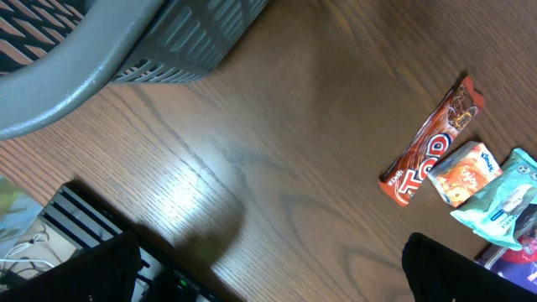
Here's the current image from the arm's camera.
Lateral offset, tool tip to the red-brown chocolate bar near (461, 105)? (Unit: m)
right by 0.238
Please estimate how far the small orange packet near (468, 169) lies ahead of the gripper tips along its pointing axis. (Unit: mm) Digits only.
220
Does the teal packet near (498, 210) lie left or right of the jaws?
right
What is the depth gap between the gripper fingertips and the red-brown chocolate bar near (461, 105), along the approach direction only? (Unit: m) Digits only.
0.257
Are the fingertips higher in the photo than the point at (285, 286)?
yes
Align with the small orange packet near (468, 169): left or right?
right
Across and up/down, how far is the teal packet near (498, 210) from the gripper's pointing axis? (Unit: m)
right by 0.282 and down by 0.140
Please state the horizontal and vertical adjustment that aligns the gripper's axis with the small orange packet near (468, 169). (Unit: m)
right by 0.245 and down by 0.094
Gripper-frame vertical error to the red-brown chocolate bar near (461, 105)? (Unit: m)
down by 0.024
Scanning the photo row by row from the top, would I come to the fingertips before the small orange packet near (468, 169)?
no
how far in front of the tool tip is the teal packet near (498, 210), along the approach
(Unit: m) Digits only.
0.197
